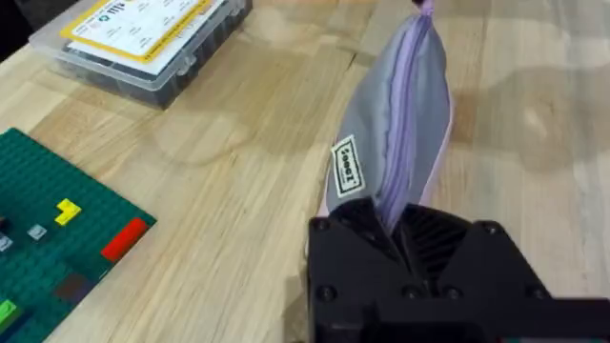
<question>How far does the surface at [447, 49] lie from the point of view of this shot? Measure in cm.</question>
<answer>The camera sees the surface at [447, 49] at a depth of 39.5 centimeters.</answer>
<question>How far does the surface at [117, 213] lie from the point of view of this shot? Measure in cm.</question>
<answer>The camera sees the surface at [117, 213] at a depth of 26.1 centimeters.</answer>
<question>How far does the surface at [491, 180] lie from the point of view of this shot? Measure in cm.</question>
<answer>The camera sees the surface at [491, 180] at a depth of 30.1 centimeters.</answer>
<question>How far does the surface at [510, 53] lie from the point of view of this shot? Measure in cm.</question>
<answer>The camera sees the surface at [510, 53] at a depth of 39.8 centimeters.</answer>
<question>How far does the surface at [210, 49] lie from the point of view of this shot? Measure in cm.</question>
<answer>The camera sees the surface at [210, 49] at a depth of 36.2 centimeters.</answer>
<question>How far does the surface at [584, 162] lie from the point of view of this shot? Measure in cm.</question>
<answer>The camera sees the surface at [584, 162] at a depth of 31.8 centimeters.</answer>
